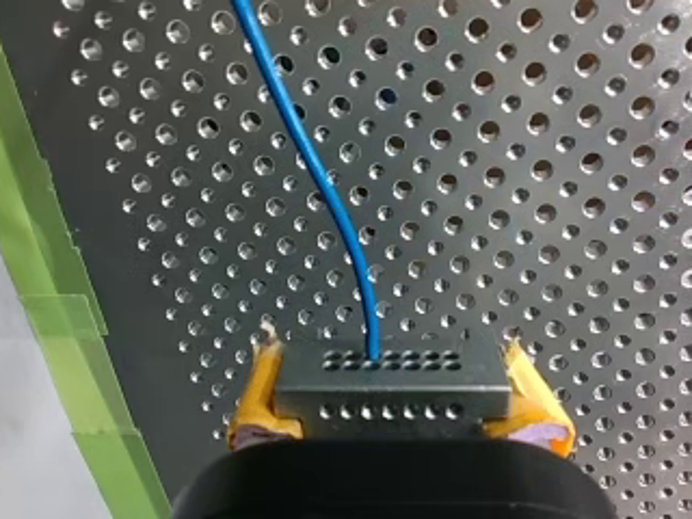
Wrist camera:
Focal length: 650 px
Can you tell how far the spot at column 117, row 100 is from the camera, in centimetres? Around 29.5 cm
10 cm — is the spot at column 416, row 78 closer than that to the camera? No
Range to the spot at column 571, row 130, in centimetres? Around 26.5 cm
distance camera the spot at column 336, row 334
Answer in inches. Around 13.1 in
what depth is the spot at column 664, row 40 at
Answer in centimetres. Around 24.4 cm
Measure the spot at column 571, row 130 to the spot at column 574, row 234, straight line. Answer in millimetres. Around 48 mm
